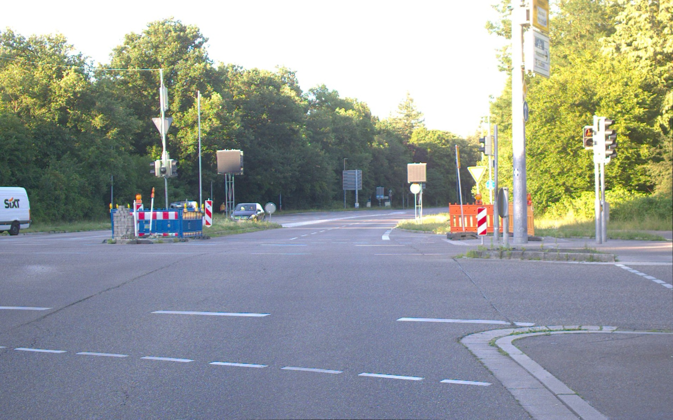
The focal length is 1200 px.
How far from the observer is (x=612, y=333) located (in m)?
12.2

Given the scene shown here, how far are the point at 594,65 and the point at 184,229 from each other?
30465 millimetres

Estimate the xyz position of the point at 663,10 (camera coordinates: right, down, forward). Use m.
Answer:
(18.48, -10.91, 67.40)

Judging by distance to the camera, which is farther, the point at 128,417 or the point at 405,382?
the point at 405,382

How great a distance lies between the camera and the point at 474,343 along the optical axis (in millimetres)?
11673

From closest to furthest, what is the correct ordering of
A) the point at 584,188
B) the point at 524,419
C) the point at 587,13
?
the point at 524,419 < the point at 584,188 < the point at 587,13

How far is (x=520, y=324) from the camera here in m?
12.8

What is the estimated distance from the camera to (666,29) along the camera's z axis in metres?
64.9

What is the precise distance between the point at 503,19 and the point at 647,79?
64.5 feet

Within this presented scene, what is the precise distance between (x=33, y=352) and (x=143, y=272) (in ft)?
34.1

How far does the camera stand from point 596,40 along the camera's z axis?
3043 inches

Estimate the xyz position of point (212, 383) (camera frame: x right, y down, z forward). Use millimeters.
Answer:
(-940, 1363, 9274)

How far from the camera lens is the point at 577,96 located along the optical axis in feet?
197

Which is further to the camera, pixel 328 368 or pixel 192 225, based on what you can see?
pixel 192 225

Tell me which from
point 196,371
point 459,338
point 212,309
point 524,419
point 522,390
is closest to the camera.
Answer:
point 524,419

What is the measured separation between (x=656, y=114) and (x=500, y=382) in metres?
54.0

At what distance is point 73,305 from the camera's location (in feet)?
51.2

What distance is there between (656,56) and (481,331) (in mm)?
53987

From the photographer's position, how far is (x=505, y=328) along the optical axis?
12.6m

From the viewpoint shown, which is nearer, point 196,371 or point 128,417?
point 128,417

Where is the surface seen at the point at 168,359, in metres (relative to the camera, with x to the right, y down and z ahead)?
(-1.46, 1.34, 10.55)

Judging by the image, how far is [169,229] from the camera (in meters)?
43.0

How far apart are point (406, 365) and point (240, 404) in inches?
82.4
